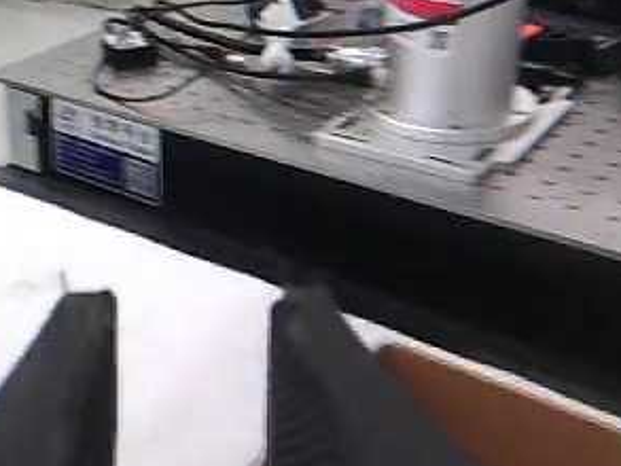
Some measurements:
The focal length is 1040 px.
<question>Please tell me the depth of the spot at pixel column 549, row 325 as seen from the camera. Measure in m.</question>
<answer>0.674 meters</answer>
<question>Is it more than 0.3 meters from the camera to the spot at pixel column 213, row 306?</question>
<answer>yes</answer>
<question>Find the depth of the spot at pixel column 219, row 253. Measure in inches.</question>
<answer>29.3 inches</answer>
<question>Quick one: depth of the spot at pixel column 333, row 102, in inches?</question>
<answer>32.1 inches</answer>
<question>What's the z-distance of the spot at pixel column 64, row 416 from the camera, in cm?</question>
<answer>9.0 centimeters</answer>
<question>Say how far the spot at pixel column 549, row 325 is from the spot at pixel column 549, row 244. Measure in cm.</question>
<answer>5.4 centimeters</answer>
